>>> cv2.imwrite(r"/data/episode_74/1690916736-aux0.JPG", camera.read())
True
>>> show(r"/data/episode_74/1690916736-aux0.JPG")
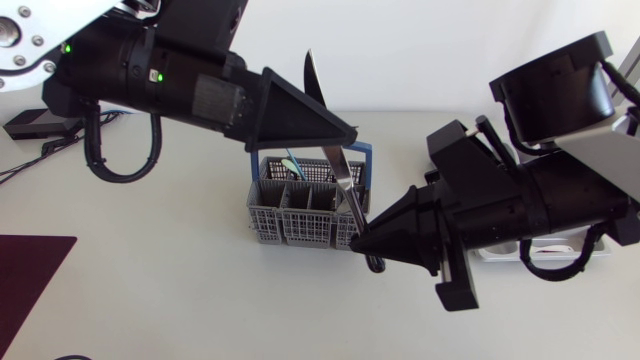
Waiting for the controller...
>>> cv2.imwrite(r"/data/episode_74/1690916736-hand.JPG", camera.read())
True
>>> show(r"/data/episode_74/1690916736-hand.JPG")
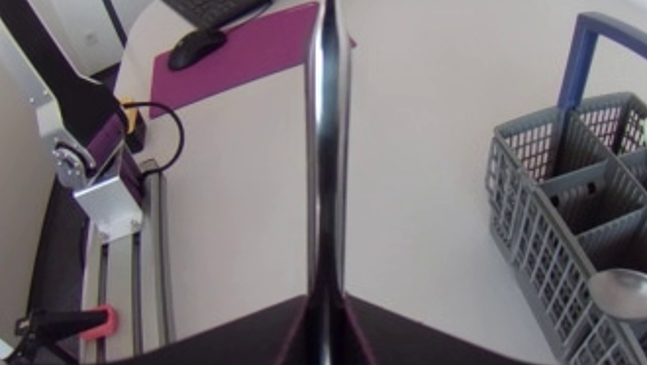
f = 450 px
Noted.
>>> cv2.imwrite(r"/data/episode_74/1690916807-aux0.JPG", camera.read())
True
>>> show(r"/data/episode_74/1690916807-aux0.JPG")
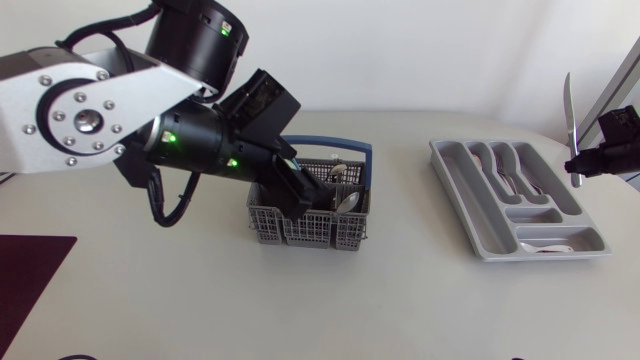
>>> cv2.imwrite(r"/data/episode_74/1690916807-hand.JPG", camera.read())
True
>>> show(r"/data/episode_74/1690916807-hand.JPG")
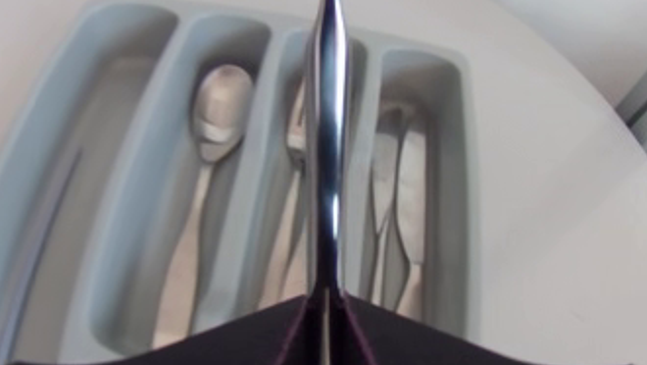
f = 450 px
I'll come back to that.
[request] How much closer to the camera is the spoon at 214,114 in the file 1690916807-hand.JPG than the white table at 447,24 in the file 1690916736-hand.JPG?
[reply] 40.7 centimeters
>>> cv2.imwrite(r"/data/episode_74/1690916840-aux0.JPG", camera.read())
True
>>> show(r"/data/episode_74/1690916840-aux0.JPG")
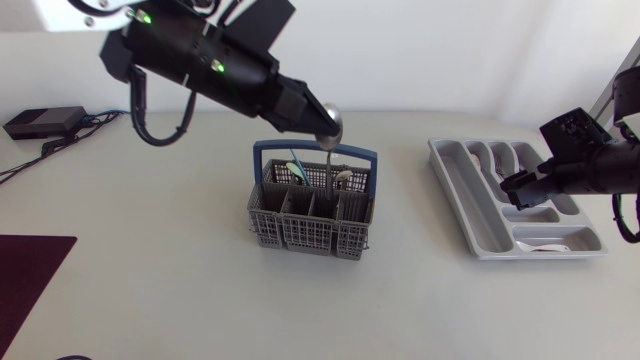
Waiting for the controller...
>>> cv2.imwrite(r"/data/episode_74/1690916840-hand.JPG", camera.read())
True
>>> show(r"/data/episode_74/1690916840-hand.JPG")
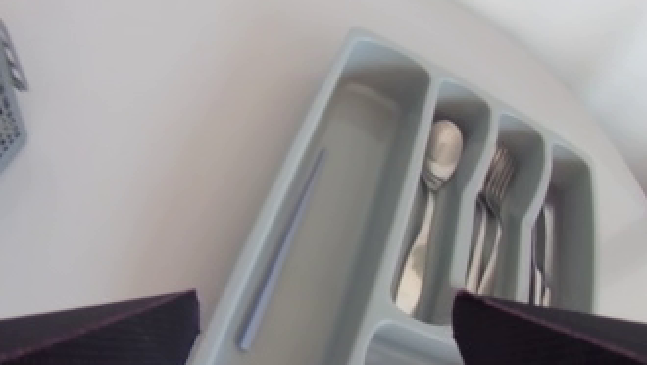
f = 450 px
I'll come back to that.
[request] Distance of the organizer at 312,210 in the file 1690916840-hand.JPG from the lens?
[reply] 34.2 centimeters
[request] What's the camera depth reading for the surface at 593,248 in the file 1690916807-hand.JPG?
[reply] 30.3 centimeters
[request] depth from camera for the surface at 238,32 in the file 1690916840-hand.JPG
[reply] 42.4 centimeters
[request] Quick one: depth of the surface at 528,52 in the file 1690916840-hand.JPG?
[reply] 64.1 centimeters
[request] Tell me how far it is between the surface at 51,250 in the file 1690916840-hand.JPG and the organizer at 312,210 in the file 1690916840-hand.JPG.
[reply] 19.6 centimeters
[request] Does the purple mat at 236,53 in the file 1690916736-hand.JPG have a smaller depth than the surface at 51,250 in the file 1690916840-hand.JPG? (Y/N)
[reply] N
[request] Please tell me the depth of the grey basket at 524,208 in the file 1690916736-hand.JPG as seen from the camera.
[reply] 29.0 centimeters
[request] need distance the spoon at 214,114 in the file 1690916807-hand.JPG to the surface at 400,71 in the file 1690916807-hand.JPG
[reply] 13.3 centimeters
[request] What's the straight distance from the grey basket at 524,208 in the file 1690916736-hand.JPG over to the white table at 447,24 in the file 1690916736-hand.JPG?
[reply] 50.4 centimeters
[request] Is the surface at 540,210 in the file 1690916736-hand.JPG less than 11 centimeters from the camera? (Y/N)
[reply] N
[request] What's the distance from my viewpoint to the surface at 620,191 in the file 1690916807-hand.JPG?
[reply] 33.8 centimeters
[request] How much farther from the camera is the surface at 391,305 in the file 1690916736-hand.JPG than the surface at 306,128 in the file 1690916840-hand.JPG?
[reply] 5.2 centimeters
